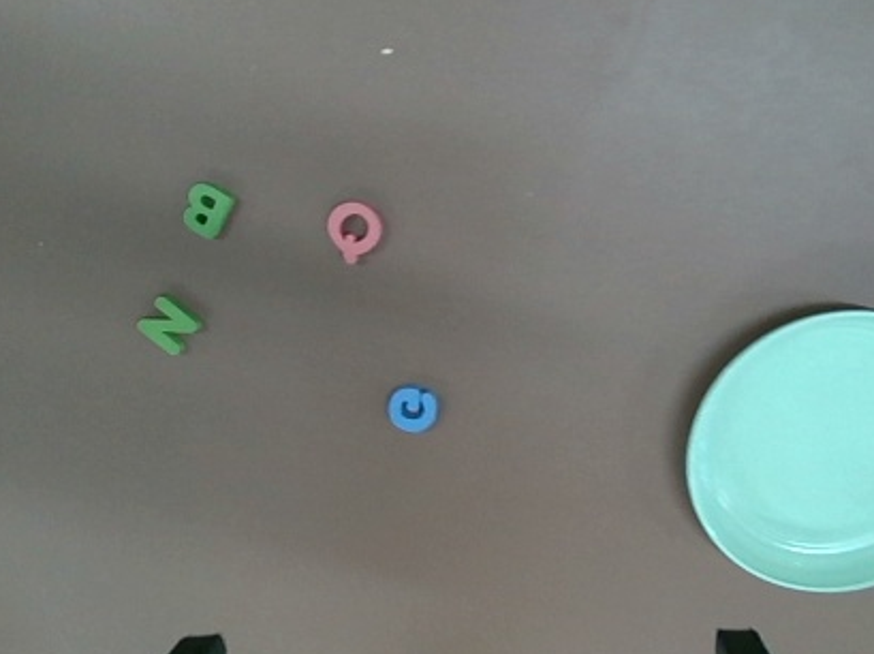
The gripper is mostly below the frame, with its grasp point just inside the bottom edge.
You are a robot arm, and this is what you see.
Query: Can you see if the green letter at (x=163, y=330) is left of the fingertips?
Result: Yes
Query: How long is a straight line from the fingertips to the pale green plate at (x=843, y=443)? No need to be exact.
Result: 448 mm
Query: How far away from the viewer does the green letter at (x=163, y=330) sit? No need to be exact.
Result: 537 mm
Query: In the gripper's own coordinates, how far up or down is the green letter at (x=163, y=330) from its approach axis? No need to be exact.
Result: Up: 26 mm
